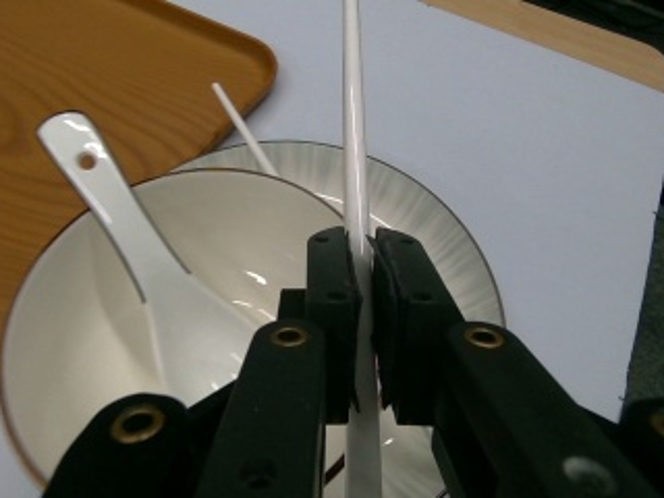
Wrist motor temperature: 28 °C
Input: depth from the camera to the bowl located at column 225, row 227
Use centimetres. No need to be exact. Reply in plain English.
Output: It's 17 centimeters away.
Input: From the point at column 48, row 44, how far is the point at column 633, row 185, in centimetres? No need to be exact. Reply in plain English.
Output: I get 39 centimeters.
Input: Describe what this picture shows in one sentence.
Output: A black gripper holds a thin white stick above a white bowl with a white spoon in it, next to a plate and a brown wood-grain tray.
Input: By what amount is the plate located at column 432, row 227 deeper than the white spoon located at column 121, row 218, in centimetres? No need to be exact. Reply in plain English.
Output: That's about 7 centimeters.
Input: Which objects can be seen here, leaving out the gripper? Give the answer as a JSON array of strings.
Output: ["bowl", "spoon", "plate", "tray", "white sticks"]
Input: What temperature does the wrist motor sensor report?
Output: 28 °C
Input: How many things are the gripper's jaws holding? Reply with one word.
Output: One
